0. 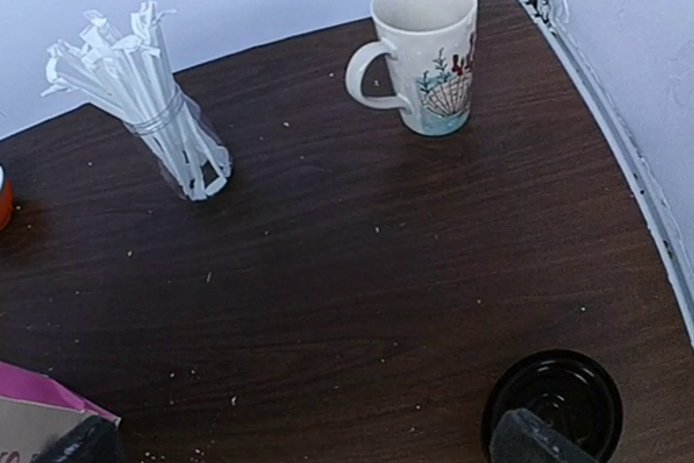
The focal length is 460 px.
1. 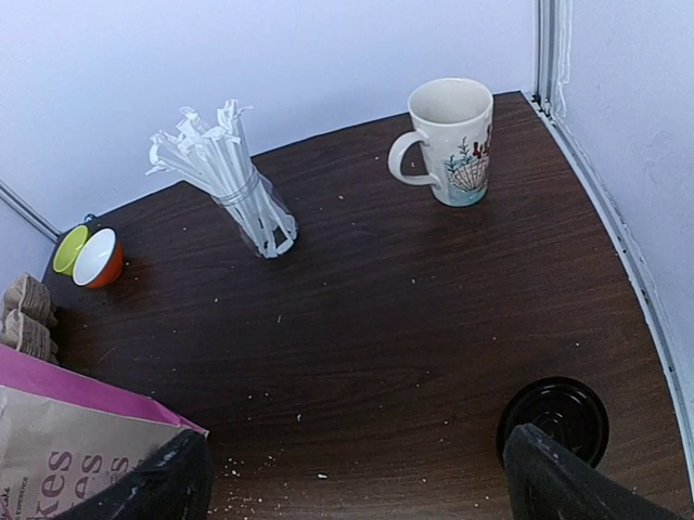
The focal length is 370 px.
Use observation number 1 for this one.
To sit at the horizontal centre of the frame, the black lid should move left.
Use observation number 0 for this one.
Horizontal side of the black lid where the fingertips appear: left
